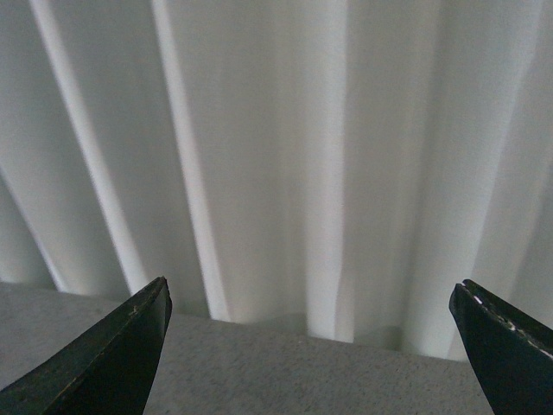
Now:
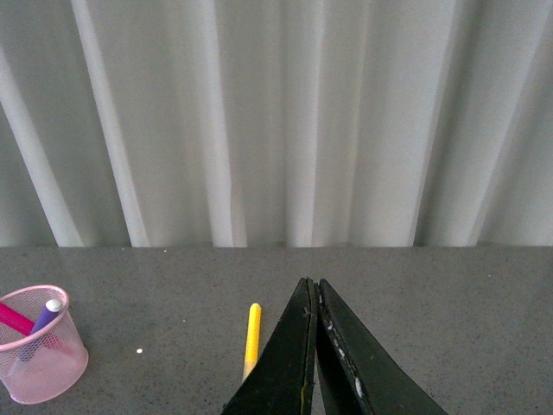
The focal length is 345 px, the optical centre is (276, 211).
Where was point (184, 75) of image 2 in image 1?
[291, 120]
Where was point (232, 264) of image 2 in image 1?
[331, 370]
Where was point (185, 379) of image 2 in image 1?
out of view
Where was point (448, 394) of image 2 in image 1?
out of view
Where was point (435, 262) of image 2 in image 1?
out of view
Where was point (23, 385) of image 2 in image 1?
out of view
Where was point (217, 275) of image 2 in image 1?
[311, 388]
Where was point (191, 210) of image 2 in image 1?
[284, 282]
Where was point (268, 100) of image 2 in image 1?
[405, 156]
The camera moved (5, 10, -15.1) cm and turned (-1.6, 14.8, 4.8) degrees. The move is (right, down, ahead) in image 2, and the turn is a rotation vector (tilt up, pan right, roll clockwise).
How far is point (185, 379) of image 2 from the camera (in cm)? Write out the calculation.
In image 1: out of view, so can't triangulate
Estimated depth ≈ 40.1 cm
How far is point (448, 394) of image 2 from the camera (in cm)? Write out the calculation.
In image 1: out of view, so can't triangulate
Estimated depth ≈ 38.1 cm
